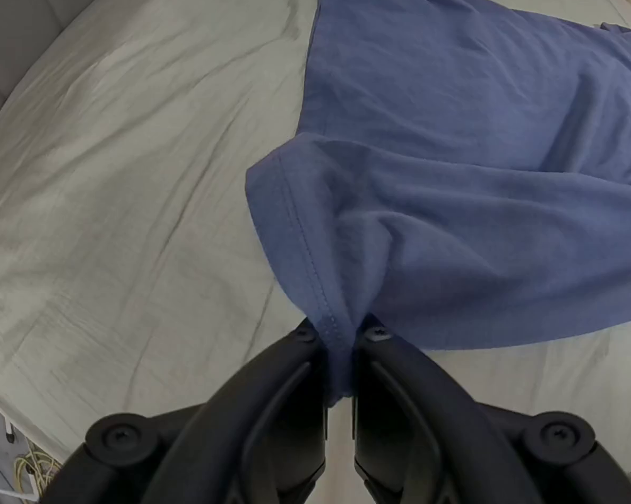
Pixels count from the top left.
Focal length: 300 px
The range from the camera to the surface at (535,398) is 5.2 in.
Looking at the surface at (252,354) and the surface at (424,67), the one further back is the surface at (424,67).
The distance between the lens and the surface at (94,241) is 6.8 in.
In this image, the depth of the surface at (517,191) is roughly 6.6 in.
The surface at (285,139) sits 7.4 in from the camera.
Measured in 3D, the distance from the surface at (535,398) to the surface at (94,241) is 11.4 in.
